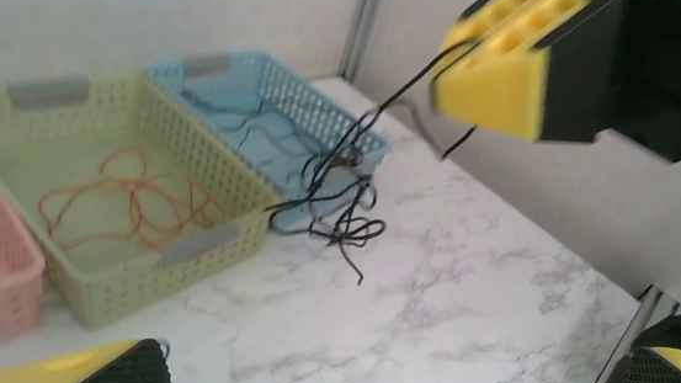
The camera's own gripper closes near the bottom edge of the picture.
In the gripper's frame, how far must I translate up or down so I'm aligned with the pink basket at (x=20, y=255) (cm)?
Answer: 14.6 cm down
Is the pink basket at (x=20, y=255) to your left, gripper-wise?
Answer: Yes
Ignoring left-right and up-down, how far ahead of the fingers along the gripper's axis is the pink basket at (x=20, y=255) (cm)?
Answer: 25.7 cm
